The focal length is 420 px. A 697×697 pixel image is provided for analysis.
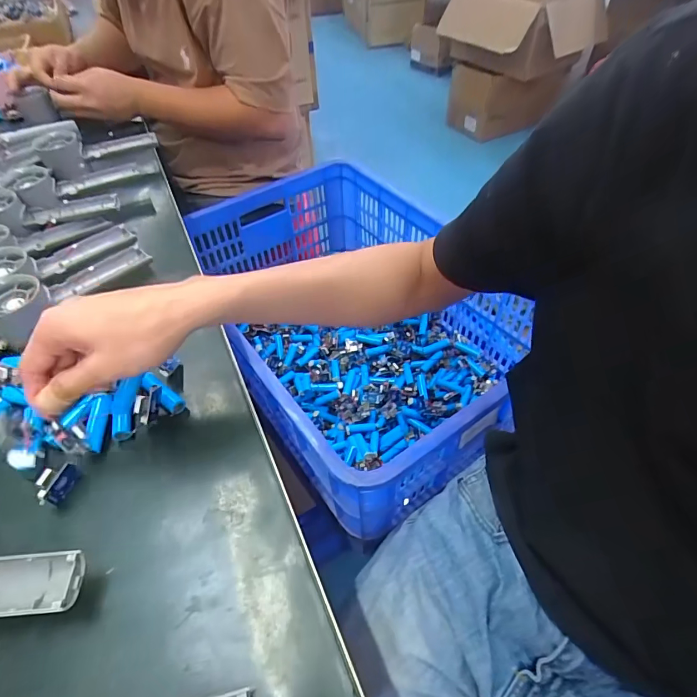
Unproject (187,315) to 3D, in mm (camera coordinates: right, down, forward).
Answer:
(-111, -22, 291)

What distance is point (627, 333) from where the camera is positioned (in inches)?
10.49

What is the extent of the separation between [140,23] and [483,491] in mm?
839

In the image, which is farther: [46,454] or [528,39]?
[528,39]

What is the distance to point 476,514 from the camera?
44.0 cm

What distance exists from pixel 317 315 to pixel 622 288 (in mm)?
218

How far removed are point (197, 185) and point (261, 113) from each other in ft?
0.670

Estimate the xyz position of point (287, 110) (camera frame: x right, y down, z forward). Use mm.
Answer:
(-101, -393, 710)

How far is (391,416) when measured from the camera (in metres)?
0.717

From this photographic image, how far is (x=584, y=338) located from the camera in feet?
0.964

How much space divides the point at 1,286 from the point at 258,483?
1.017 ft

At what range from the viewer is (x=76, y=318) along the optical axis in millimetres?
272

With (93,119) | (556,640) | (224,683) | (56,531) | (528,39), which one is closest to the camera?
(224,683)

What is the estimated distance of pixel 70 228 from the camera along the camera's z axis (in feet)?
1.660

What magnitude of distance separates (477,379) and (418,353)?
0.115 meters

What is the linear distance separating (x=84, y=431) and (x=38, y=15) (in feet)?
3.482

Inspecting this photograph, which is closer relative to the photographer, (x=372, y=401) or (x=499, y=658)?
(x=499, y=658)

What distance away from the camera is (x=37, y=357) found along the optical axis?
0.275 metres

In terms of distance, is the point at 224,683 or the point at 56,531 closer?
the point at 224,683

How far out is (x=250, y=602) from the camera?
0.271m

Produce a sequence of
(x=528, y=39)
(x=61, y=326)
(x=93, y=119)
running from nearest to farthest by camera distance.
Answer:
(x=61, y=326) → (x=93, y=119) → (x=528, y=39)

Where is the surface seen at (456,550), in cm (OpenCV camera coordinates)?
(10.9, 20.5, 42.0)

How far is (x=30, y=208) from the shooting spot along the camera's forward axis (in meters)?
0.508
